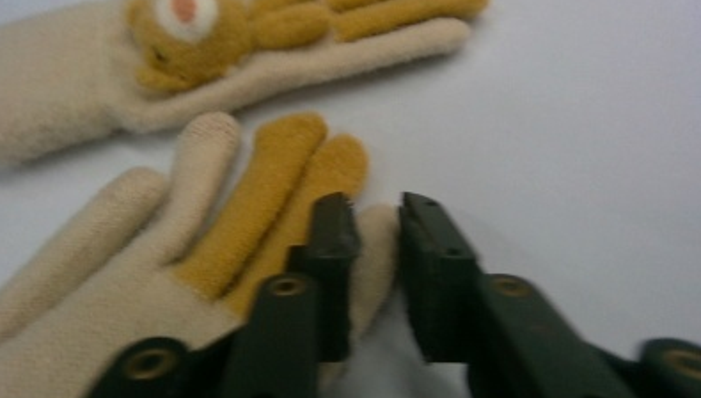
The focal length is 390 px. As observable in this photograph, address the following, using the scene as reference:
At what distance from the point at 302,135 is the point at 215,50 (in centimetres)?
5.2

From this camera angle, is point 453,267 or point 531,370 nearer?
point 531,370

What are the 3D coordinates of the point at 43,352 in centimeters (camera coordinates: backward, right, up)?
(-7.3, -6.0, -3.0)

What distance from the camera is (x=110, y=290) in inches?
3.20

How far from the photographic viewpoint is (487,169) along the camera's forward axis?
12.7 cm

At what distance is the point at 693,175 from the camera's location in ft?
0.398

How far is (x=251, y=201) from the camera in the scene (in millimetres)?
94

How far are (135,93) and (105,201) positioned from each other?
0.183ft

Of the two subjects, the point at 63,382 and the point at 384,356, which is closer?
the point at 63,382

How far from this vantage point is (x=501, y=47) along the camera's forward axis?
0.155m

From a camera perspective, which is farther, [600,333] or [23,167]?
[23,167]

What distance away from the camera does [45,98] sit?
128 mm

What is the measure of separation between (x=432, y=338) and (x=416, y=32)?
0.112 meters

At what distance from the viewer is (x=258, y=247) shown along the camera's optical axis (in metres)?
0.093

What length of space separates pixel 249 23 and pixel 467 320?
0.122 meters

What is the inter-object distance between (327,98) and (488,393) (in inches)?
4.42

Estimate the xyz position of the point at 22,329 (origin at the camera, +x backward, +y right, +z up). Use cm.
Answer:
(-8.0, -7.0, -2.8)

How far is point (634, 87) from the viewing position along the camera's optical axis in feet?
0.457

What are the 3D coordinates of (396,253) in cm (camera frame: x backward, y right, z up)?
(-9.4, 1.1, -1.3)

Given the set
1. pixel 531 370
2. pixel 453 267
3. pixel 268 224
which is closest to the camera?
pixel 531 370

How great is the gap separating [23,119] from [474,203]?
15.1cm

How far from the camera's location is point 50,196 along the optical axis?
0.134 meters

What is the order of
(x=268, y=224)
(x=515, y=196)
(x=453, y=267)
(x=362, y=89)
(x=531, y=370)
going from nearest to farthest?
(x=531, y=370) < (x=453, y=267) < (x=268, y=224) < (x=515, y=196) < (x=362, y=89)
